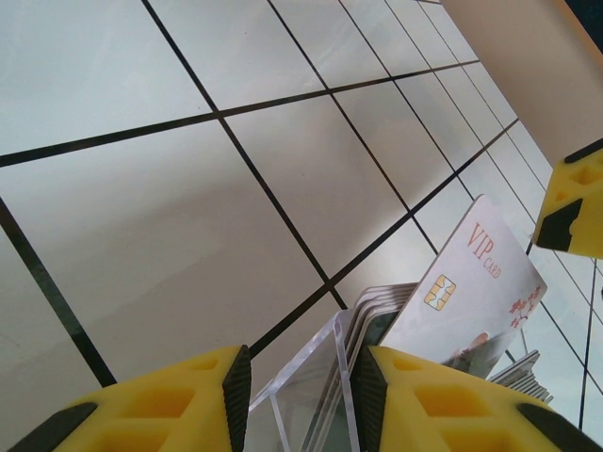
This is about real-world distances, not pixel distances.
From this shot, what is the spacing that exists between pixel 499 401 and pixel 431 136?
0.967ft

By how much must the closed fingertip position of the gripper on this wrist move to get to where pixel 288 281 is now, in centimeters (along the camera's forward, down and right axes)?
(7.4, -1.0, -0.6)

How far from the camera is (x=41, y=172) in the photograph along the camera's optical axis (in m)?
0.12

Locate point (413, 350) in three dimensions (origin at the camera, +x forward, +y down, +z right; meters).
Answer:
(0.094, 0.031, 0.029)

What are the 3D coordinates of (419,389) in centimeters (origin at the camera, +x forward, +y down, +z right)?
(7.0, 3.0, 2.3)

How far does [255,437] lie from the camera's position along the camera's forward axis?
0.13 m

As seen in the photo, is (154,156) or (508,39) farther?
(508,39)

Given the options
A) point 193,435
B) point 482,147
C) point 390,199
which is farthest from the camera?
point 482,147

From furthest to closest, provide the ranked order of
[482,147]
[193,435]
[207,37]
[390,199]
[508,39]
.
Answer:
[508,39] → [482,147] → [390,199] → [207,37] → [193,435]

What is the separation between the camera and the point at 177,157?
160mm

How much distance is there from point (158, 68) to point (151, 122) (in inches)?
1.32

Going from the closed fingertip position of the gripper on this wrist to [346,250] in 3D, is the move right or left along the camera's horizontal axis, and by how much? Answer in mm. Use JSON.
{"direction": "right", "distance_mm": 23}

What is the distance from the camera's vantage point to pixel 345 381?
3.44 inches

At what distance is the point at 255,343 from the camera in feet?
0.48

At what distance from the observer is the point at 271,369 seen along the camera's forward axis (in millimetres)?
146

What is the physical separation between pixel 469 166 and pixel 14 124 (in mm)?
342

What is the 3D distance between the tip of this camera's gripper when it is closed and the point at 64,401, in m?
0.07

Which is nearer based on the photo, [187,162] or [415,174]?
[187,162]

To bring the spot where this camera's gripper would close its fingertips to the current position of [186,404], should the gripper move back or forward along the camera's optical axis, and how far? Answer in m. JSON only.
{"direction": "back", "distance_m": 0.023}

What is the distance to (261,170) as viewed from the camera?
18.6cm

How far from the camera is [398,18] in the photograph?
39.9cm

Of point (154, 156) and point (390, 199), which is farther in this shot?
point (390, 199)

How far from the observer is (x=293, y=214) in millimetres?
187

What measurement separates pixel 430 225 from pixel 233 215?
0.507 feet

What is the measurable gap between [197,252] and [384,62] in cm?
26.8

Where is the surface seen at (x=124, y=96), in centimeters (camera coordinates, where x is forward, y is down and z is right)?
(15.7, -5.6, -7.4)

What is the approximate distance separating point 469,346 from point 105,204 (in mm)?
130
